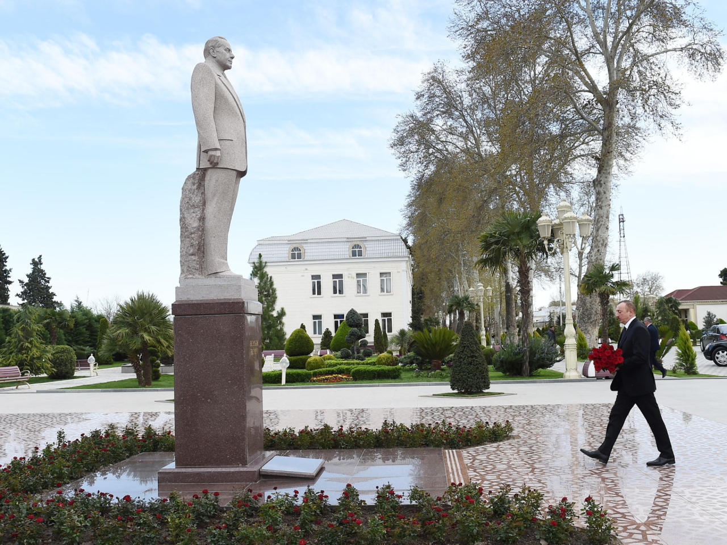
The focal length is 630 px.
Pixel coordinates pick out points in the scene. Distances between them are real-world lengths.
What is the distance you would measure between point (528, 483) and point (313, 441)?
9.90 feet

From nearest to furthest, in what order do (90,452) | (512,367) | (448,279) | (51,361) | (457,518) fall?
(457,518)
(90,452)
(512,367)
(51,361)
(448,279)

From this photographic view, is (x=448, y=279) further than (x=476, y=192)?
Yes

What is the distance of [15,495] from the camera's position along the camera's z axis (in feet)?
18.9

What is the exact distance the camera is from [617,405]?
23.1ft

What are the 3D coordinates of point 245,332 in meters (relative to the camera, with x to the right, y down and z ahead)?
(-1.15, 0.59, 6.14)

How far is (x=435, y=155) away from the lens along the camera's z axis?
3550cm

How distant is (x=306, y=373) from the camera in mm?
22906

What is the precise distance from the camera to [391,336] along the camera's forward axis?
48.9 m

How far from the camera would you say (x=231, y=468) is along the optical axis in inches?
238

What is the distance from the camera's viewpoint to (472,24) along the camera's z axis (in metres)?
25.7

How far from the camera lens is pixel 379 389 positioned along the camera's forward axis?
18.7m

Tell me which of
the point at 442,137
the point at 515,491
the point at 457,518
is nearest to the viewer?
the point at 457,518

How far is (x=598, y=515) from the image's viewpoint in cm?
434

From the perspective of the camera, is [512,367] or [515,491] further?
[512,367]

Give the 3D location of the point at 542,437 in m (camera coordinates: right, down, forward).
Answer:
(2.49, 2.31, 8.81)

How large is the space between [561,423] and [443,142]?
26.3m

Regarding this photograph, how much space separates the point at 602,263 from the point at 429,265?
1676 centimetres

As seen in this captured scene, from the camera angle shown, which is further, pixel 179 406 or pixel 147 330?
pixel 147 330

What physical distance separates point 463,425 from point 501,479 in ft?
11.9

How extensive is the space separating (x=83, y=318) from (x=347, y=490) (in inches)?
1669

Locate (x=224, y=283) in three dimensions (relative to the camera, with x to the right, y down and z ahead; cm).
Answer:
(-138, 11, 628)

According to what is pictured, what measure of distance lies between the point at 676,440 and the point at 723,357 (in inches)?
767
